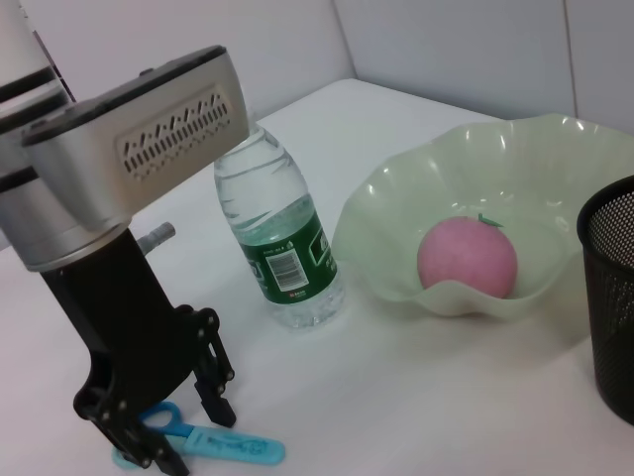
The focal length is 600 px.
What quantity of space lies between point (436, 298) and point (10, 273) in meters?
0.540

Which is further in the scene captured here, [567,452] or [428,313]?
[428,313]

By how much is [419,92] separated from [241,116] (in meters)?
0.491

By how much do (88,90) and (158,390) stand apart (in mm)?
566

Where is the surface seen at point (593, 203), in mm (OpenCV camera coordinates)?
(129, -17, 289)

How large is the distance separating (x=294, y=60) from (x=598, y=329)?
0.661m

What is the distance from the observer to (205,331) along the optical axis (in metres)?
0.352

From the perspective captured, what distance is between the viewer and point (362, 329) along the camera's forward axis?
42.3 cm

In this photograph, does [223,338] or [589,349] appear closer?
[589,349]

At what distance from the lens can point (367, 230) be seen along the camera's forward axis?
453 mm

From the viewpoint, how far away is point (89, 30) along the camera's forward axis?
74.1cm

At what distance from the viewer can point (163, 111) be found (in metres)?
0.268

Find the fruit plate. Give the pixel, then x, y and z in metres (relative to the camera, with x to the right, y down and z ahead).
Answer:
(466,198), at (0.116, -0.033, 0.491)

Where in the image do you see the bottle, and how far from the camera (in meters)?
(282, 248), 0.401 meters

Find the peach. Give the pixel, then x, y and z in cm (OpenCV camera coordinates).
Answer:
[466,260], at (8.7, 1.3, 36.8)

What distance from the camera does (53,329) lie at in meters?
0.558

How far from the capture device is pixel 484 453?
1.035ft

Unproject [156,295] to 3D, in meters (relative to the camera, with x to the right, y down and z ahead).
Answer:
(-0.088, 0.029, 0.316)

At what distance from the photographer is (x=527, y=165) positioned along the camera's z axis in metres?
0.474

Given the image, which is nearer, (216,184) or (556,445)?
(556,445)
